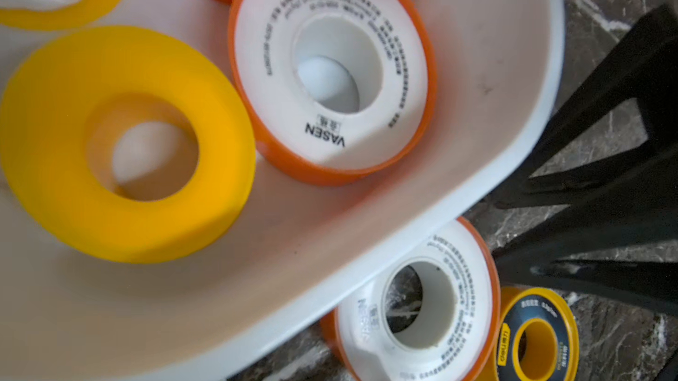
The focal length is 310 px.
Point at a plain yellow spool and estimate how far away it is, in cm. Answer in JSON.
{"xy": [110, 78], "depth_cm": 8.0}
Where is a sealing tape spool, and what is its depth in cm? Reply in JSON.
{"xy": [312, 9], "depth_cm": 10.2}
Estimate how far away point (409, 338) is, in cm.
13.2
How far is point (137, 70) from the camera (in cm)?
8.2
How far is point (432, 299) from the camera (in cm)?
13.6
